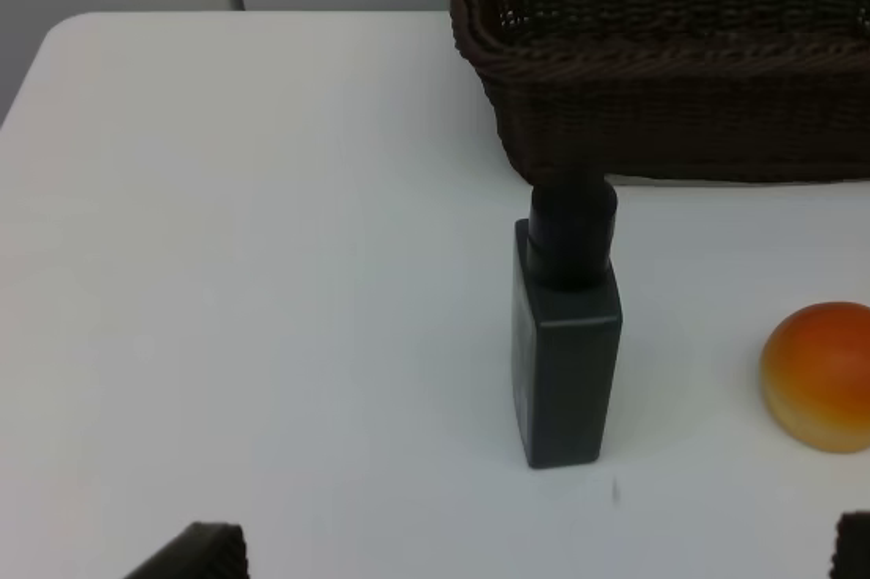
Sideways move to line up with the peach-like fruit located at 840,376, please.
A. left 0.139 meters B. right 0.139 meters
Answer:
B
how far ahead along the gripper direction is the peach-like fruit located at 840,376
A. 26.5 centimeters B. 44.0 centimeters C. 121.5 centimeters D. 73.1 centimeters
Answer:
A
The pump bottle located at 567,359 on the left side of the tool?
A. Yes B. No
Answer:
B
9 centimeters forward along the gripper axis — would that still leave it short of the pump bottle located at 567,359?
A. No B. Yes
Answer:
B
